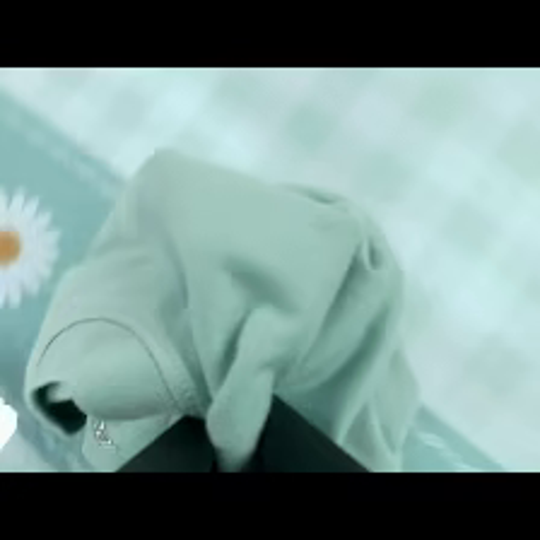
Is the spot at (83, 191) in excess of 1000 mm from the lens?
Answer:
no
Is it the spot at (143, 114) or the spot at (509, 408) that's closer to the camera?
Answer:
the spot at (509, 408)
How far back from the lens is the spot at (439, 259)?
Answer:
446 mm
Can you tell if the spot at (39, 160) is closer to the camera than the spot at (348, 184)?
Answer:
no
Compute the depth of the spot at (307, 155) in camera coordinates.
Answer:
482 mm
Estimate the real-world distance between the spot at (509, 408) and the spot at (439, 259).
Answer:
126 mm
